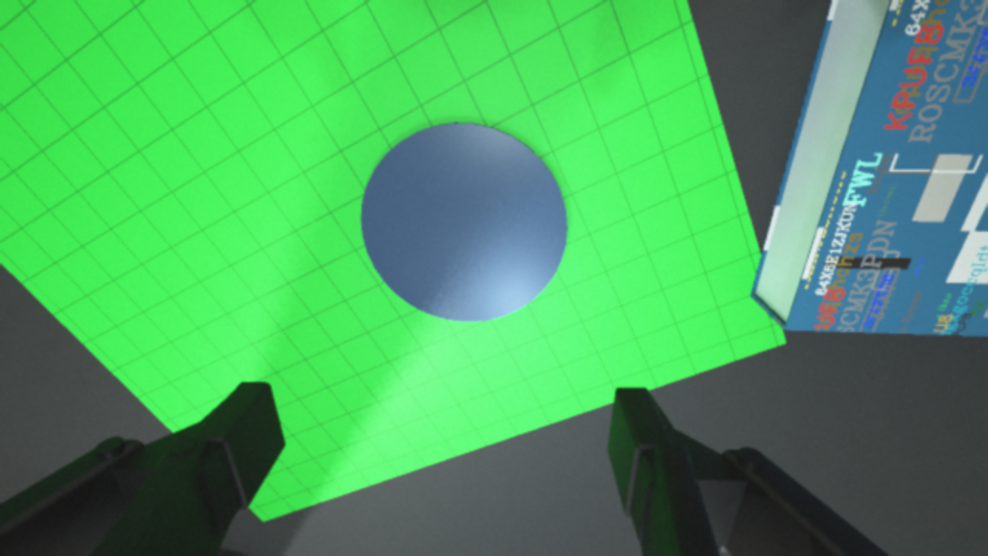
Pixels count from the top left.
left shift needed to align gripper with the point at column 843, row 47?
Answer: No.
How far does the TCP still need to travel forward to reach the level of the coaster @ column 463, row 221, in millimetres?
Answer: 116 mm.
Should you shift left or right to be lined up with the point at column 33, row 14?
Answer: Left.
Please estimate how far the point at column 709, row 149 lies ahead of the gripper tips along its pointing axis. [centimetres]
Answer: 11.6 cm.
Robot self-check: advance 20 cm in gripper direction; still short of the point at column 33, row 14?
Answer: No.
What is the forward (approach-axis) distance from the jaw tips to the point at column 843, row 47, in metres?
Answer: 0.101 m.
